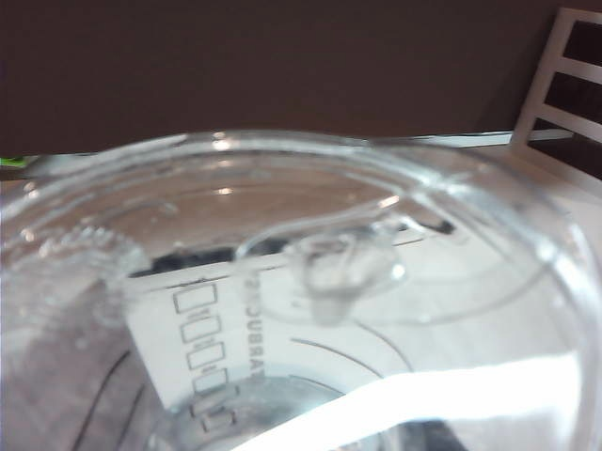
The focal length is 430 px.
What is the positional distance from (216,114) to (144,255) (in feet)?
0.45

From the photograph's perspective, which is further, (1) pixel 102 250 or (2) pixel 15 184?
(2) pixel 15 184

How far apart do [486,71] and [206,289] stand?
0.36 meters

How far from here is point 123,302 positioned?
0.724ft

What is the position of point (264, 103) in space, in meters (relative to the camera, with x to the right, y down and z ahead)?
(-0.036, -0.101, 0.350)

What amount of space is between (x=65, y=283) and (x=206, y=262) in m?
0.07

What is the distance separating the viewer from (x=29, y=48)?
10.24 inches

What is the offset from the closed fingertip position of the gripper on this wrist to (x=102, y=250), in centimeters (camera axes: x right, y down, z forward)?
(-11.1, -2.4, 15.5)

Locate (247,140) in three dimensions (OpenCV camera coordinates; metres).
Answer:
(-0.052, -0.073, 0.362)

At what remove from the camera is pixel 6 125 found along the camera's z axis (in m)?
0.28

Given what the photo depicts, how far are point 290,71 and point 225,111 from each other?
0.06 m

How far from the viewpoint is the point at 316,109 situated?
0.37 metres

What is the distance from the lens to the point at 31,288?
0.22 meters

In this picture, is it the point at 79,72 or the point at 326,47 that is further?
the point at 326,47

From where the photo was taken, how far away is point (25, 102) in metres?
0.28

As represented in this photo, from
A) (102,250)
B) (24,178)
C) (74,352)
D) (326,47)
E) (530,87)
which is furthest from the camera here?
(530,87)

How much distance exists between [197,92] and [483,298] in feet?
0.81

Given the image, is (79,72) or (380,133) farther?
(380,133)

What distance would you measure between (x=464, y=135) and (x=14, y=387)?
46.3 centimetres

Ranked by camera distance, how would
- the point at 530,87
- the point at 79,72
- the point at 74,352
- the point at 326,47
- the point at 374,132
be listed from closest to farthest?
the point at 74,352 < the point at 79,72 < the point at 326,47 < the point at 374,132 < the point at 530,87

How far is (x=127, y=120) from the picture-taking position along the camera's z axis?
31.0 cm

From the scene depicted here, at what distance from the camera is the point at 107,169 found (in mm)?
322

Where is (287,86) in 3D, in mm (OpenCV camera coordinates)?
(-18, -114, 349)

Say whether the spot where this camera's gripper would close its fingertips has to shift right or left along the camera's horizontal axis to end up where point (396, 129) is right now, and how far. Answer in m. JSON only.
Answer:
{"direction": "right", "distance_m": 0.097}

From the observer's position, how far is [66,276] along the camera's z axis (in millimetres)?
228

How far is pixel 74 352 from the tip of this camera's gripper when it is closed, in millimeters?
135
